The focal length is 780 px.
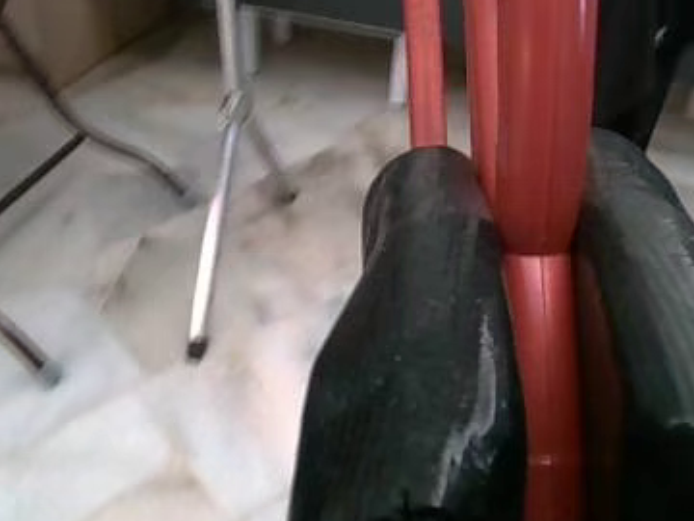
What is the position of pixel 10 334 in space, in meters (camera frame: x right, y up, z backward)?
(-0.452, -0.098, -1.070)

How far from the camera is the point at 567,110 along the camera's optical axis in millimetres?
66

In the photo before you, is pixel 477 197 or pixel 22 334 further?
pixel 22 334

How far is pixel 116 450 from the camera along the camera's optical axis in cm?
102.2

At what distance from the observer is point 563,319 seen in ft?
0.23

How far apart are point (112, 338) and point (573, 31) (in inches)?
46.53

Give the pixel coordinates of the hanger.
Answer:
[544,33]

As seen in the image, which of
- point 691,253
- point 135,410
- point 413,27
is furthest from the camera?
point 135,410

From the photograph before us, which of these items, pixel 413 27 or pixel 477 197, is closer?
pixel 477 197

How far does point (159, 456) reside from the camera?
1.02m

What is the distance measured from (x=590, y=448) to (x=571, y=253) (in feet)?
0.06

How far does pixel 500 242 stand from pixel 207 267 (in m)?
1.09

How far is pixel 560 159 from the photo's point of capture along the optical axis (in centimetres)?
6.8

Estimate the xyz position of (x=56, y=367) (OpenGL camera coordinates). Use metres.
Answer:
(-0.407, -0.148, -1.119)

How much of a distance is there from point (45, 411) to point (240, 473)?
11.14 inches

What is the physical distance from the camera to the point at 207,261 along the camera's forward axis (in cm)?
114.0

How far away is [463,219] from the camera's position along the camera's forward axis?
7.2 cm

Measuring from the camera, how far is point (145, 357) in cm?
115.4
